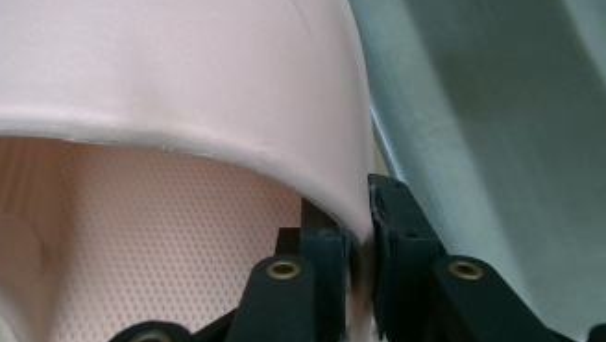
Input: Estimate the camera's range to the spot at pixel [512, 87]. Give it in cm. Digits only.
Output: 29.9
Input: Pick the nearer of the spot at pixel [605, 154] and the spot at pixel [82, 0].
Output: spot at pixel [82, 0]
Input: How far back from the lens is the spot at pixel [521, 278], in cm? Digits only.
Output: 26.6
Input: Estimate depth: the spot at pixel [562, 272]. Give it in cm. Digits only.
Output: 27.0
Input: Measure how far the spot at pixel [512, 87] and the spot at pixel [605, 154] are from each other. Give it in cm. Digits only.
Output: 8.5
